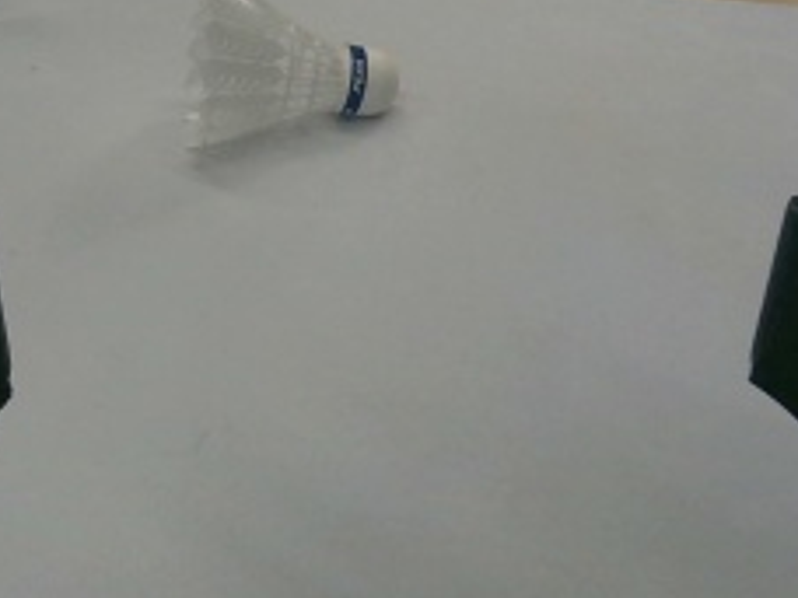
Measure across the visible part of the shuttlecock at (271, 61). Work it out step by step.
True span ≈ 7.6 cm
Edge pixels: (190, 61), (393, 61)
Apparent span = 393 - 190 = 203 px
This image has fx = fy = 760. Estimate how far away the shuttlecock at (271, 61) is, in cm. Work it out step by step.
Distance from the camera = focal length * true span / apparent span = 760 * 7.6 / 203 = 28.5 cm
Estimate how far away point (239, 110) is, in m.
0.278
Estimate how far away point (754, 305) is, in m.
0.198
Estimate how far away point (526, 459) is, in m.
0.166
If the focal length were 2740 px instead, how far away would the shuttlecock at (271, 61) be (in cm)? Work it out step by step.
Distance from the camera = focal length * true span / apparent span = 2740 * 7.6 / 203 = 102.6 cm
